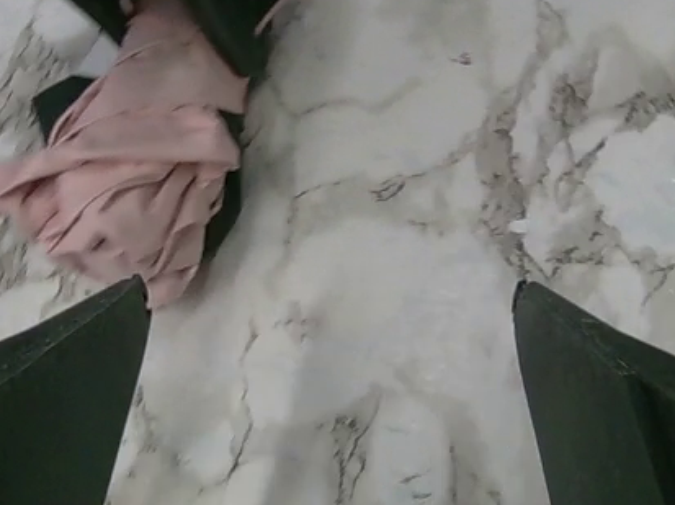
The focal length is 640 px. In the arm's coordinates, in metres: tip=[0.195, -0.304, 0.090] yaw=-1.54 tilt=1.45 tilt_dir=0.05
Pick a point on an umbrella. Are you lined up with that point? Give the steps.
Umbrella: pixel (133, 178)
Going straight down, the gripper lands at: (382, 394)
Offset right in the image ≈ -0.068 m
Offset up in the image ≈ 0.055 m
Image right, in the arm's axes = (cos(yaw), sin(yaw)) = (cos(-1.54), sin(-1.54)) = (0.031, -1.000)
Image up, in the arm's axes = (-sin(yaw), cos(yaw)) = (1.000, 0.031)
Move = offset right × image right + offset up × image up = -0.068 × (0.031, -1.000) + 0.055 × (1.000, 0.031) = (0.053, 0.070) m
Goal = tip + move = (0.195, -0.304) + (0.053, 0.070) = (0.248, -0.234) m
Distance to move = √(0.053² + 0.070²) = 0.088 m
Lined up (within 0.02 m)? 0.088 ≥ 0.02, so no
